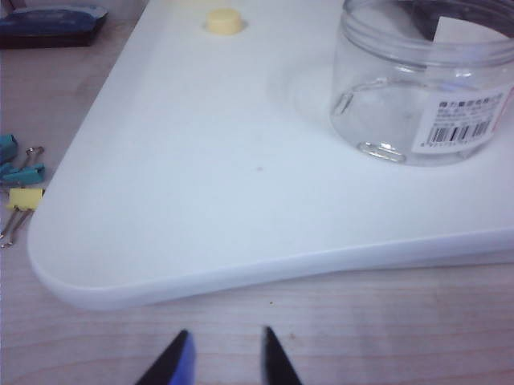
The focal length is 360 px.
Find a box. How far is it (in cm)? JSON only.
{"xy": [426, 80], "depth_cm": 17.2}
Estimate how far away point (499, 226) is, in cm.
17.2
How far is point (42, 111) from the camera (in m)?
0.369
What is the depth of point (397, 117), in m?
0.188
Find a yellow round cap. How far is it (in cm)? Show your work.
Position in the image: (223, 21)
Edge pixels: (207, 21), (241, 21)
Apparent size = 241 − 207 = 34 px
True size ≈ 3.1 cm
Distance from the camera = focal length × true size / apparent size = 360 × 3.1 / 34 = 32.8 cm
